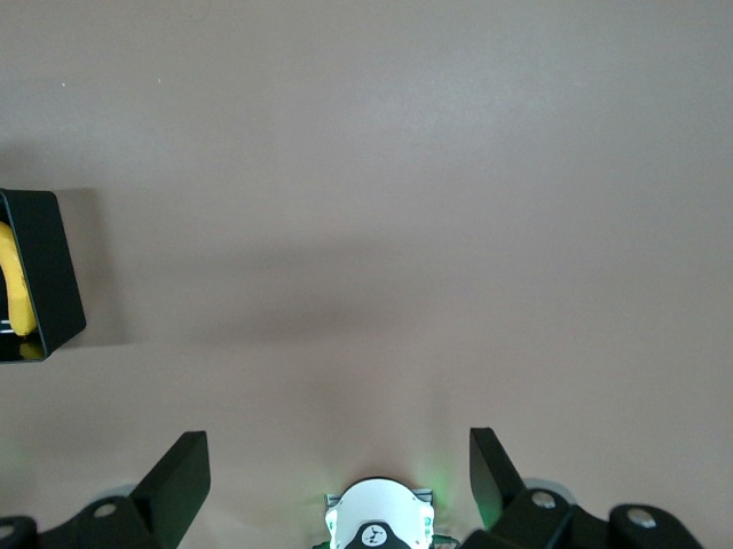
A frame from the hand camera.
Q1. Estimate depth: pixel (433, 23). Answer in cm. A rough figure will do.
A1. 58

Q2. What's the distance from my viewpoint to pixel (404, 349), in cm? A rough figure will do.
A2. 70

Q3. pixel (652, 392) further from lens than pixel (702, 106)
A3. yes

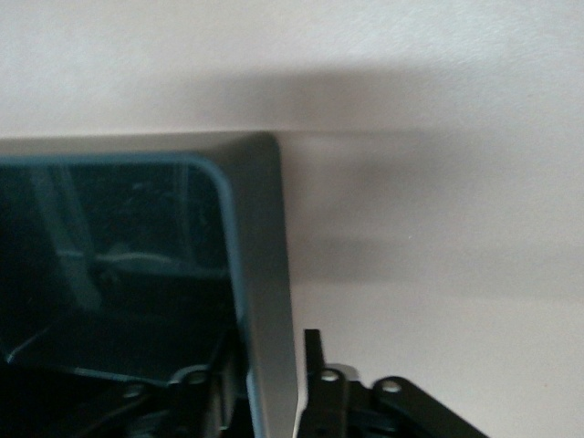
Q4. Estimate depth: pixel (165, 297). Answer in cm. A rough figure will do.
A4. 27

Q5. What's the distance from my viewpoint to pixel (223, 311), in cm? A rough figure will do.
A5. 26

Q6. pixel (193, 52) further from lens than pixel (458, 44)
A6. yes

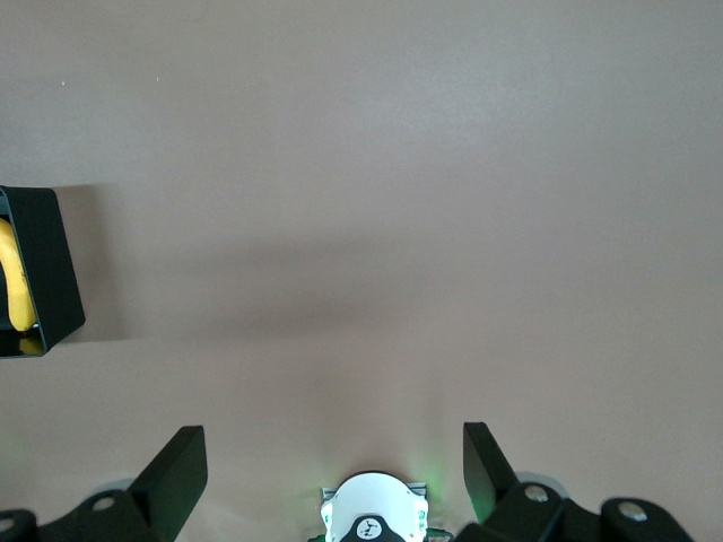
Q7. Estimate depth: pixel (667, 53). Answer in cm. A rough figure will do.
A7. 58

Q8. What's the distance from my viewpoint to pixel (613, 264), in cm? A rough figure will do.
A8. 65

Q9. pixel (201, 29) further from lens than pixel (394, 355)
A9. no

